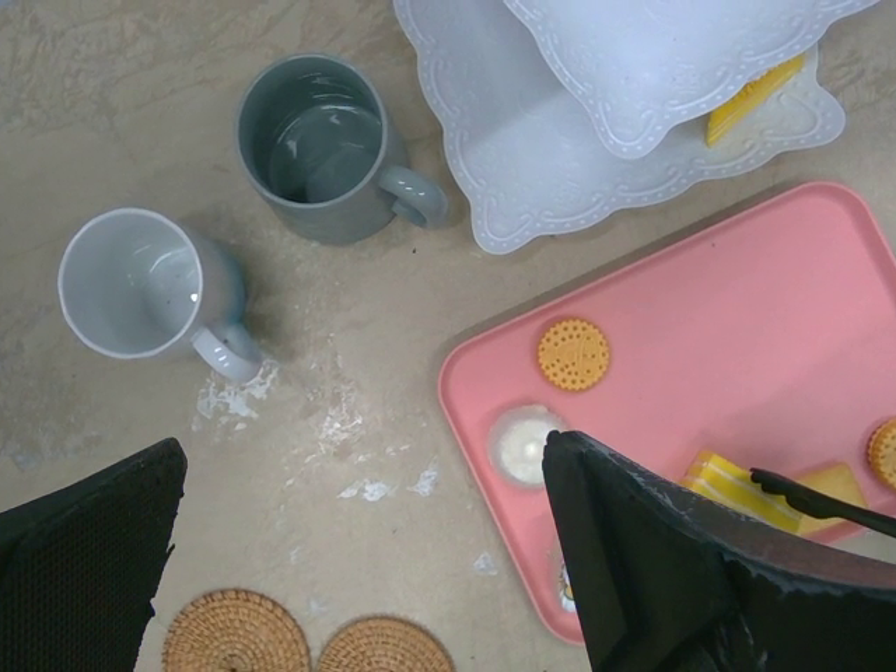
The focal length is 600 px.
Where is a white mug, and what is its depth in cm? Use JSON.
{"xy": [150, 283], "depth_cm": 42.6}
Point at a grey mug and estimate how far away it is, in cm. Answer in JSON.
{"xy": [324, 157], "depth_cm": 41.8}
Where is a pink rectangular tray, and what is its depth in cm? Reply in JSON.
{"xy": [777, 350], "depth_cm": 39.9}
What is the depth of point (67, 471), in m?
0.437
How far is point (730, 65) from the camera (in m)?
0.269
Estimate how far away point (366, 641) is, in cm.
41.4
